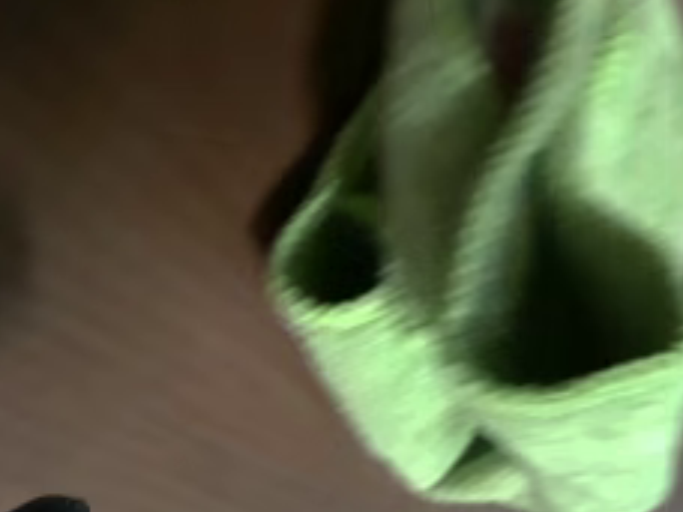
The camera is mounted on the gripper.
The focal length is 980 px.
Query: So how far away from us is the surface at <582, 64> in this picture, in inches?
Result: 5.2 in
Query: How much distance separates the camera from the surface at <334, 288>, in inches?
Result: 6.4 in
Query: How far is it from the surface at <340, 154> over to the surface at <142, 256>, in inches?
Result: 1.4 in
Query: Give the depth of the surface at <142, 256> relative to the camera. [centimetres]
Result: 14.4 cm
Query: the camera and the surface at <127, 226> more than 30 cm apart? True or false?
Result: false
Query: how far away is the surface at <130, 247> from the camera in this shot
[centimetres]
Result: 14.1 cm
